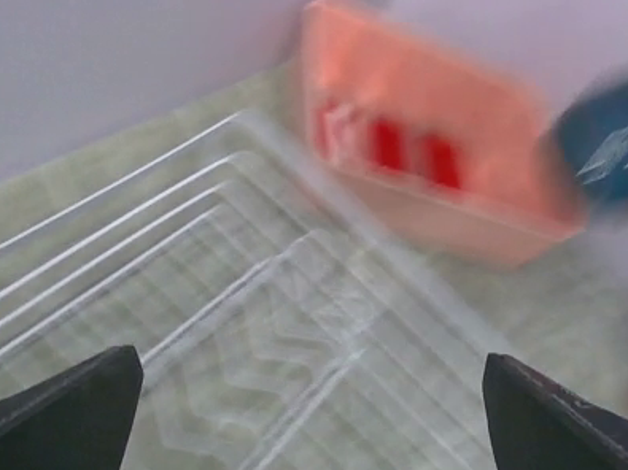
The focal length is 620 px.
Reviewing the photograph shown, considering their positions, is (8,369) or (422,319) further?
(422,319)

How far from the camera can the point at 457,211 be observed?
592 millimetres

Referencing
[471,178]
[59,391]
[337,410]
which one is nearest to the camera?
[59,391]

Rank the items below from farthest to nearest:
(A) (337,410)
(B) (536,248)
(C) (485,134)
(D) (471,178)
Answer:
(C) (485,134) > (D) (471,178) > (B) (536,248) > (A) (337,410)

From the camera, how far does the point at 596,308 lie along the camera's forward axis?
0.736 meters

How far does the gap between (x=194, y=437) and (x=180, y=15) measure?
1.097 ft

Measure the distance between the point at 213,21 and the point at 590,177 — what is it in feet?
1.283

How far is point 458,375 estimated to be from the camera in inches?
22.75

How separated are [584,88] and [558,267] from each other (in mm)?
213

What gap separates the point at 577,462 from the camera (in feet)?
0.291

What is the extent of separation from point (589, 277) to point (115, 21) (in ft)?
1.995

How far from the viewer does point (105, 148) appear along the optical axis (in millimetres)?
552

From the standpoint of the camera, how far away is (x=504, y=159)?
28.51 inches

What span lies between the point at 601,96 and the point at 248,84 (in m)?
0.459

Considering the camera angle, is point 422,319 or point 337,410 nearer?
point 337,410

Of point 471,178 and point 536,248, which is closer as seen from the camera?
point 536,248

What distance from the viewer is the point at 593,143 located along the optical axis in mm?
277

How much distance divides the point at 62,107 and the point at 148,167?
0.302 ft

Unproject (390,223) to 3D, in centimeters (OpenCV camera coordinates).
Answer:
(7.5, -1.1, 61.1)

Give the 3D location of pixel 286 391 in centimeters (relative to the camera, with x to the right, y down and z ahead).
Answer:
(-2.1, 12.5, 48.9)

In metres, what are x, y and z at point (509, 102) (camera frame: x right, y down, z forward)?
(0.239, -0.161, 0.767)

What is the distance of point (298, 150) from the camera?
0.583m

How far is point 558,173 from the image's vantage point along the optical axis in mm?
292
